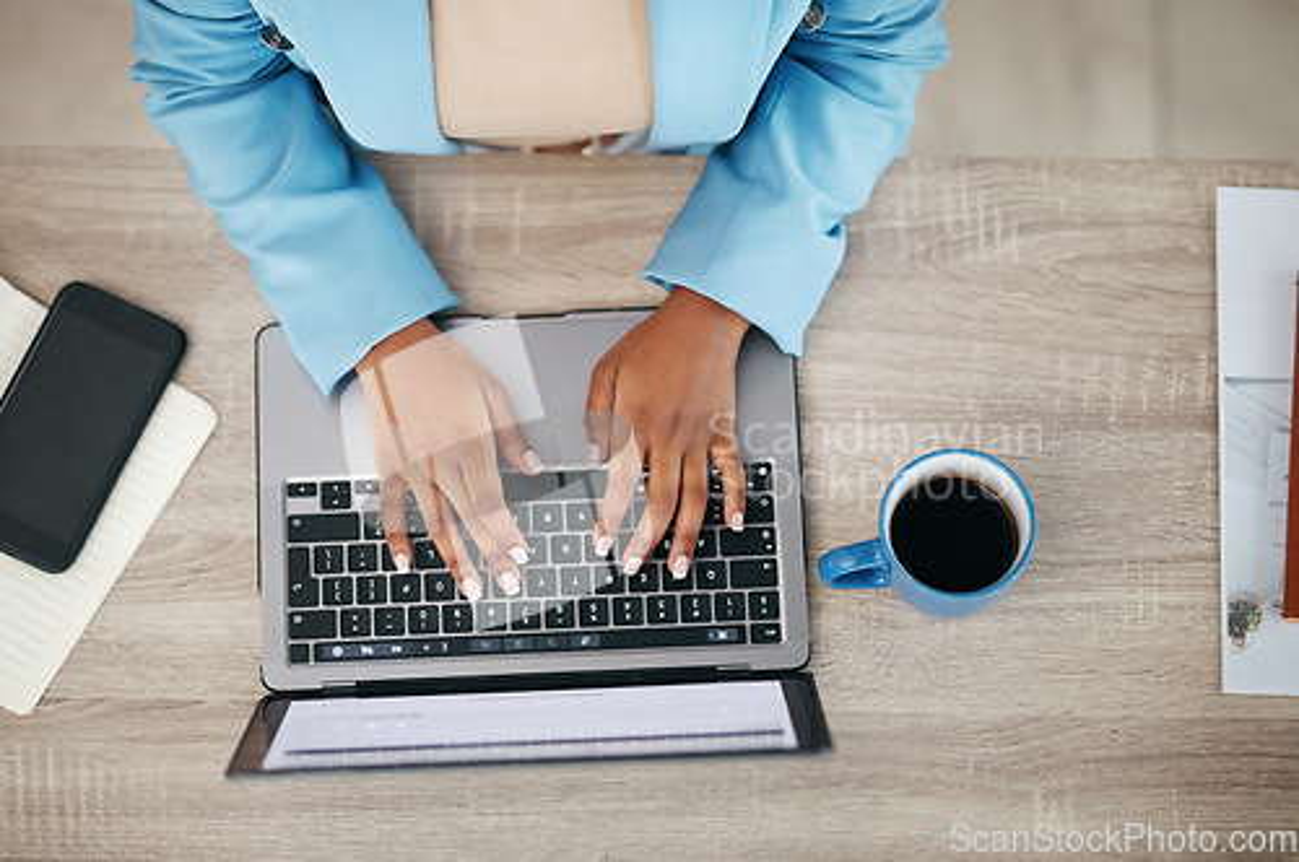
depth of the laptop keyboard at (549,593): 32 inches
camera range to the silver laptop body at (559,442): 32 inches
the spot at (796,481) observed depth: 32 inches
the blue coffee mug at (882,549) z distance from camera: 30 inches
the laptop at (565,606) camera distance: 32 inches
the spot at (715,198) range from camera: 32 inches
the spot at (593,281) z distance from camera: 33 inches
camera range to the spot at (684,325): 33 inches
